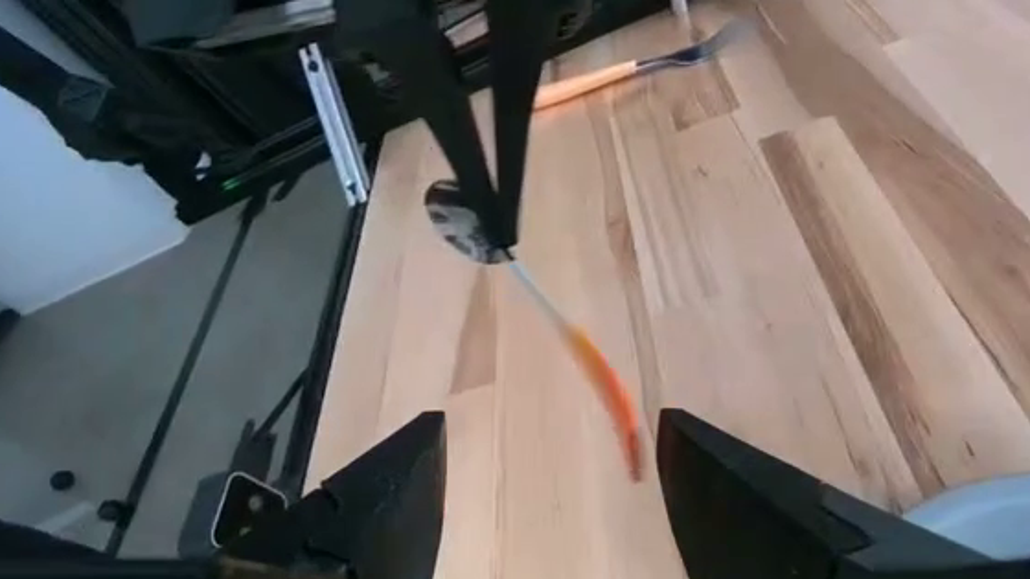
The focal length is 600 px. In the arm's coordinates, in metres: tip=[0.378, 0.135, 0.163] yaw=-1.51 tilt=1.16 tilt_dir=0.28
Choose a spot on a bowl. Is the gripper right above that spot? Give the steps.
Bowl: pixel (1023, 515)
Spot straight below the gripper: below the picture
Error right in the picture: about 0.104 m
Error up in the picture: about 0.029 m
Picture right, in the arm's axes = (cos(yaw), sin(yaw)) = (cos(-1.51), sin(-1.51)) = (0.061, -0.998)
Picture up, in the arm's axes = (-sin(yaw), cos(yaw)) = (0.998, 0.061)
Move = error right * picture right + error up * picture up = 0.104 * (0.061, -0.998) + 0.029 * (0.998, 0.061) = (0.035, -0.102) m
New position = tip + move = (0.378, 0.135) + (0.035, -0.102) = (0.413, 0.033) m
Length of the move = sqrt(0.035^2 + (-0.102)^2) = 0.108 m
Lined up (within 0.02 m)? 0.108 >= 0.02, so no
